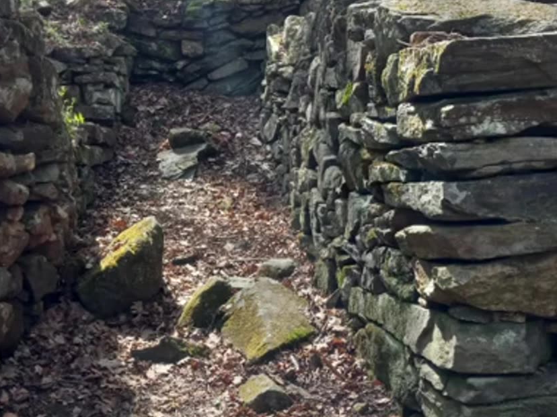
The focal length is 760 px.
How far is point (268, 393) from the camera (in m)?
5.340
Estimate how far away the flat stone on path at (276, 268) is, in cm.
735.9
